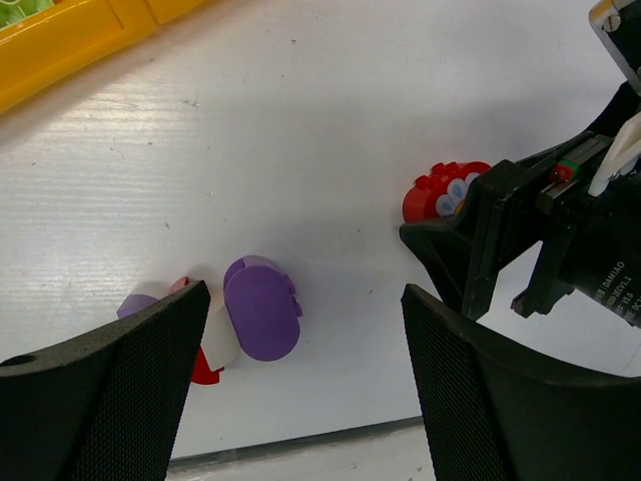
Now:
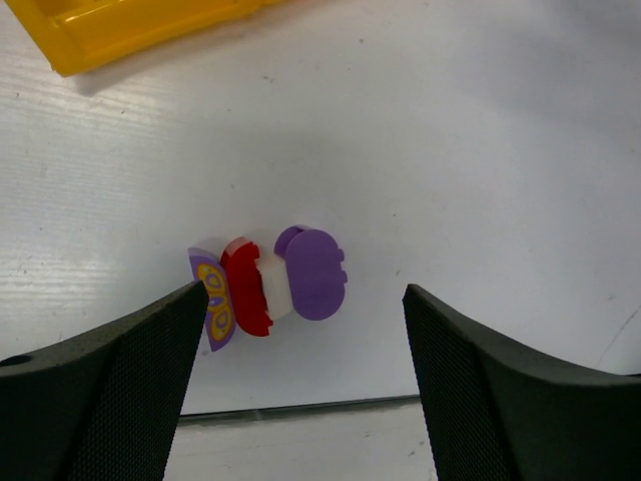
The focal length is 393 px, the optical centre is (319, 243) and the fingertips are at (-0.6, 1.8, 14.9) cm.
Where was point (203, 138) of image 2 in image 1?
[127, 178]
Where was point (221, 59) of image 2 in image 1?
[133, 89]
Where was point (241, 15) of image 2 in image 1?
[144, 37]
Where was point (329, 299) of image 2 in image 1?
[282, 337]
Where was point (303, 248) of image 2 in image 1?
[244, 286]
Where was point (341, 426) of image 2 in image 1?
[324, 460]
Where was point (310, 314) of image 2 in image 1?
[263, 355]
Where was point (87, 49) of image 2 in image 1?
out of view
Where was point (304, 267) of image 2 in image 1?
[249, 306]
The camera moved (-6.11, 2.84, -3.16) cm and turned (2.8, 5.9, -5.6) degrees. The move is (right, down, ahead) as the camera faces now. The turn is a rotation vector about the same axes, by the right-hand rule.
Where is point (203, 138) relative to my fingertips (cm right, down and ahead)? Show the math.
Match in image 1: (127, 178)
Lens distortion: small
Without the rotation = (127, 178) rotated by (-2.8, -5.9, 5.6) degrees = (83, 173)
Shift in x = 83 - 203 = -120 px
Pixels from centre = 83 - 319 = -236 px
Depth = (focal length × move right - pixels from centre × move ahead) / shift = (393 × (-6.11) - (-236) × (-3.16)) / (-120) = (-2401.23 - 745.76) / (-120) = -3146.99 / (-120) = 26.2 cm
Right of the camera = (x - centre x) × depth / focal length = (203 - 319) × 26.2 / 393 = -7.7 cm
Down from the camera = (y - centre y) × depth / focal length = (138 - 243) × 26.2 / 393 = -7.0 cm
Offset = (right, down, depth) - fingertips = (-7.7, -7.0, 26.2) - (-0.6, 1.8, 14.9) = (-7.1, -8.8, 11.3) cm
If I closed now, would that point be between the fingertips? no
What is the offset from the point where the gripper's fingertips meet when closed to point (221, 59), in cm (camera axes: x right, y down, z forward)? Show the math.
Match in image 1: (133, 89)
Lens distortion: small
Without the rotation = (133, 89) rotated by (-2.8, -5.9, 5.6) degrees = (101, 83)
Shift in x = 101 - 221 = -120 px
Pixels from centre = 101 - 319 = -218 px
Depth = (focal length × move right - pixels from centre × move ahead) / shift = (393 × (-6.11) - (-218) × (-3.16)) / (-120) = (-2401.23 - 688.88) / (-120) = -3090.11 / (-120) = 25.8 cm
Right of the camera = (x - centre x) × depth / focal length = (221 - 319) × 25.8 / 393 = -6.4 cm
Down from the camera = (y - centre y) × depth / focal length = (59 - 243) × 25.8 / 393 = -12.1 cm
Offset = (right, down, depth) - fingertips = (-6.4, -12.1, 25.8) - (-0.6, 1.8, 14.9) = (-5.8, -13.9, 10.9) cm
If I closed now, would that point be between the fingertips? no
